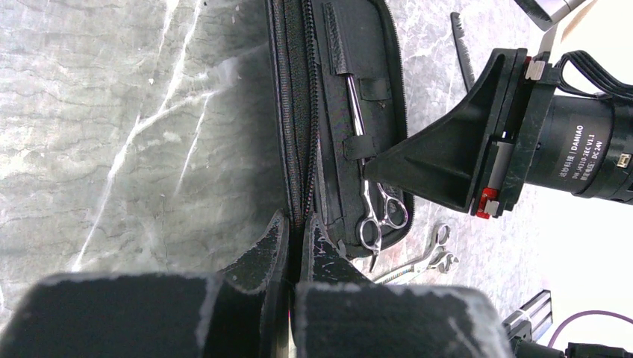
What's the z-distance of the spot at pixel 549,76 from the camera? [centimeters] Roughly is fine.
16cm, roughly.
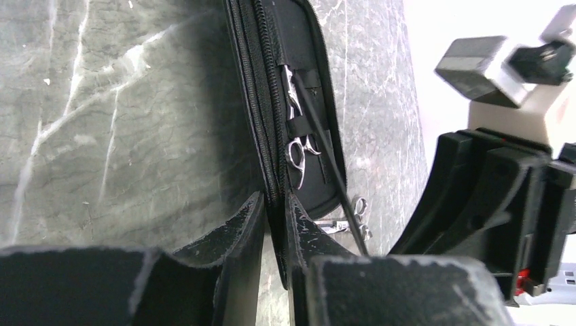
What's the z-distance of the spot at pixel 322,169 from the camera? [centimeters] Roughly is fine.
29cm, roughly.
